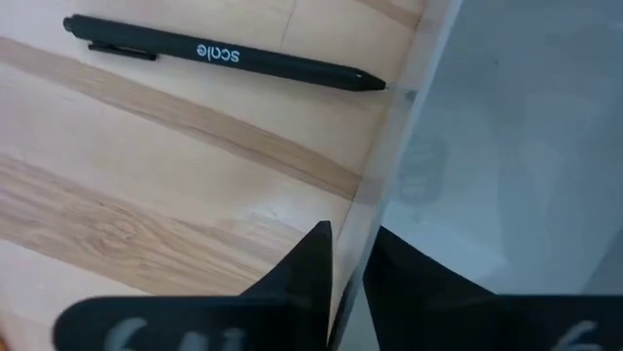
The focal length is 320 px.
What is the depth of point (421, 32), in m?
0.140
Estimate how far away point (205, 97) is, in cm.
15.0
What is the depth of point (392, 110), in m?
0.147
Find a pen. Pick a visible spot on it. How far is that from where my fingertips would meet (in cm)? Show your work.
Where the fingertips would meet: pixel (343, 234), depth ≈ 11.0 cm
Pen: pixel (118, 38), depth ≈ 14.2 cm
Forward = object depth - fingertip depth = 14.2 - 11.0 = 3.2 cm
Right of the fingertips ≈ -9.9 cm
Down from the fingertips ≈ -8.3 cm
Total distance = sqrt(forward^2 + right^2 + down^2) = sqrt(3.2^2 + (-9.9)^2 + (-8.3)^2) = 13.3 cm
